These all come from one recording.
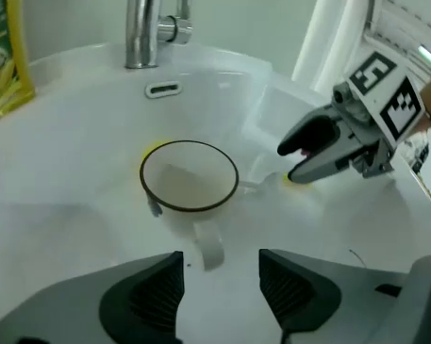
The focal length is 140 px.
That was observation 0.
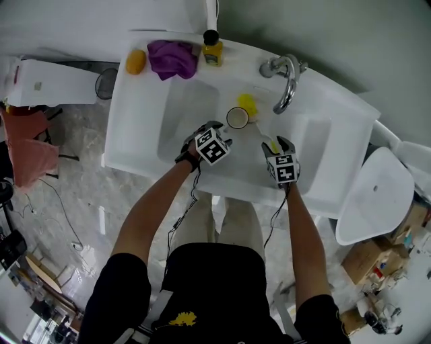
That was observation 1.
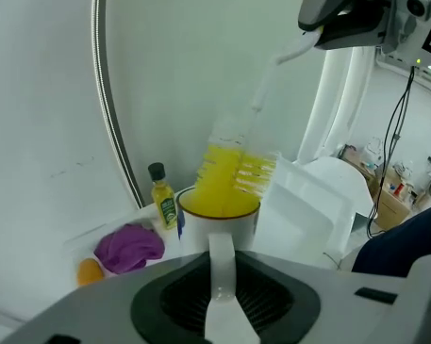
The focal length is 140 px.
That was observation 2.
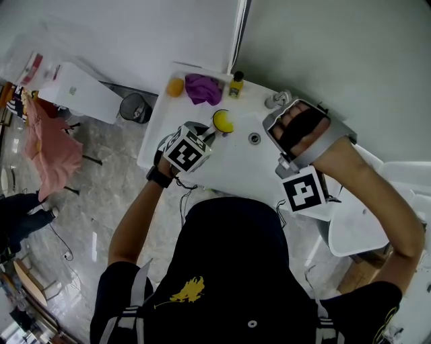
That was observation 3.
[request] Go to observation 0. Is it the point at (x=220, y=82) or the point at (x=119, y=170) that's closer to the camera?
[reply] the point at (x=119, y=170)
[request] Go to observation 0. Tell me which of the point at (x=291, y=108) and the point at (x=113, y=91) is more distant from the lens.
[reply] the point at (x=291, y=108)
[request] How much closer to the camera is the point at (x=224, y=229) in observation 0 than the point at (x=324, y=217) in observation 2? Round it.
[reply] 12 inches
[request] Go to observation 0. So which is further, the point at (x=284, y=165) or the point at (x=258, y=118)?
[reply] the point at (x=258, y=118)
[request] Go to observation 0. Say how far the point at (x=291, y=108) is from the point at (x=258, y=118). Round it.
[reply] about 3 inches
